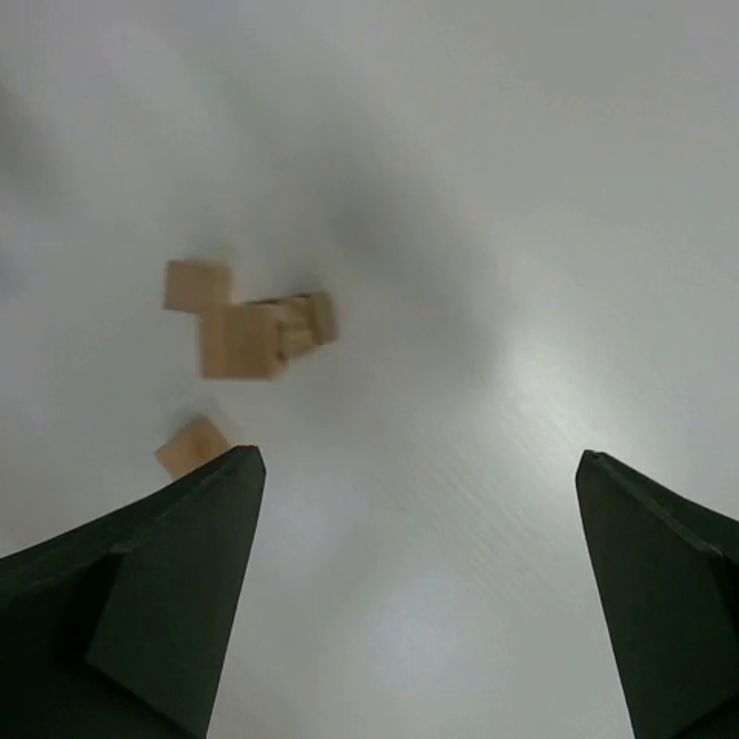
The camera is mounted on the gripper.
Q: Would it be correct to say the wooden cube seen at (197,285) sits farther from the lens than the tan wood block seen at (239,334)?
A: yes
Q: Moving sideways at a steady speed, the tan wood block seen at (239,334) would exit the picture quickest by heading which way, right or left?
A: left
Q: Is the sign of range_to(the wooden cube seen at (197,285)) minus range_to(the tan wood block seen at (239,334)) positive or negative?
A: positive
